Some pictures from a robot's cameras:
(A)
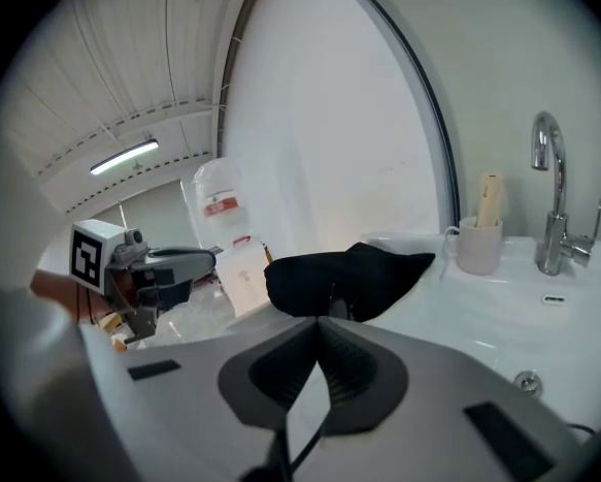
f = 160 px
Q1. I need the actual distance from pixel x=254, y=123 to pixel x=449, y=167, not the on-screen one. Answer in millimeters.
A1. 1292

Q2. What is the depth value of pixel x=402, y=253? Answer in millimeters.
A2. 374

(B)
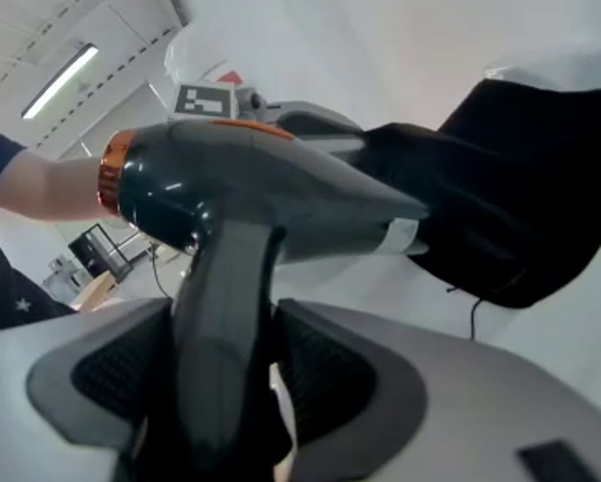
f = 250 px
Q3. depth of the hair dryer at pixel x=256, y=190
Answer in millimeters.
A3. 115

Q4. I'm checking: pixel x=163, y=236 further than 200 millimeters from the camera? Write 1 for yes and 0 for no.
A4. 0

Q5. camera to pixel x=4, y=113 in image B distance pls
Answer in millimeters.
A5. 1254

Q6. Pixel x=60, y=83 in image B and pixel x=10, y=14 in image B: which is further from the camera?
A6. pixel x=60, y=83 in image B

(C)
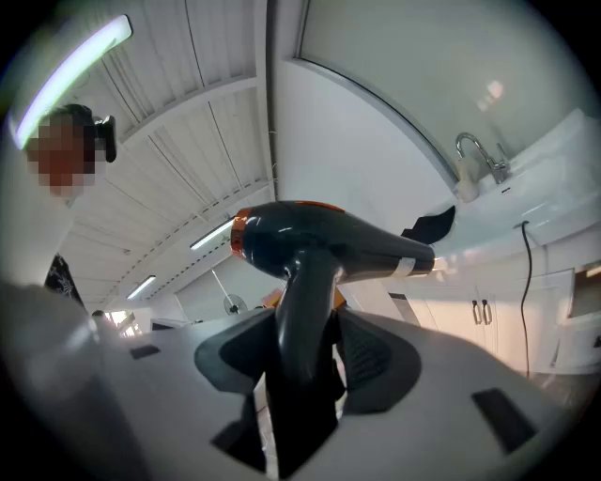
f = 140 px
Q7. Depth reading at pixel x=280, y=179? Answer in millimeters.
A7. 2653

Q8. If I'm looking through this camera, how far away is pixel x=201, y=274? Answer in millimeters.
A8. 3722

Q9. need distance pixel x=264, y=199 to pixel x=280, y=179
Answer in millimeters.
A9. 975

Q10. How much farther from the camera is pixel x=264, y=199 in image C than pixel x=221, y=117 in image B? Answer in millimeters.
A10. 3257

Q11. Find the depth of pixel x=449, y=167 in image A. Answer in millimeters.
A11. 289

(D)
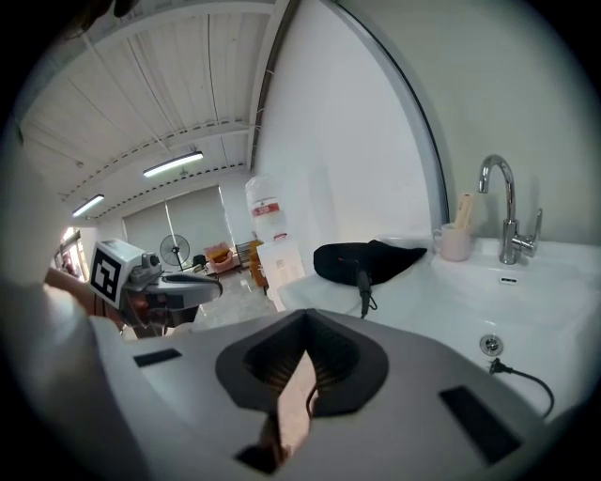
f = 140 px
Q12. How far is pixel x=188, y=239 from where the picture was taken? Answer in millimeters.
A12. 3210

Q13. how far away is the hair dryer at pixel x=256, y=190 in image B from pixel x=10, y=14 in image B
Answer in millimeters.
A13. 2671

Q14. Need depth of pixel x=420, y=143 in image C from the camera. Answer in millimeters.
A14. 560

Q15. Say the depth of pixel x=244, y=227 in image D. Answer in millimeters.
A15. 3610

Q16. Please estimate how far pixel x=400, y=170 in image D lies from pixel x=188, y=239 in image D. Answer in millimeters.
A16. 4449

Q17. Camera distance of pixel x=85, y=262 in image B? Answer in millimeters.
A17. 2845

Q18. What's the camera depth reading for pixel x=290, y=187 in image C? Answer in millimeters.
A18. 2409

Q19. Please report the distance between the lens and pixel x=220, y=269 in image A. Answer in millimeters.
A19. 758

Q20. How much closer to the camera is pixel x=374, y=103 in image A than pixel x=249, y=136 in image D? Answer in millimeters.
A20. 1867

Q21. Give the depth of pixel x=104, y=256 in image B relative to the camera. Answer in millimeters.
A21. 2949

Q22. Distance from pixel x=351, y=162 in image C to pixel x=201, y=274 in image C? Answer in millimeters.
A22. 4744

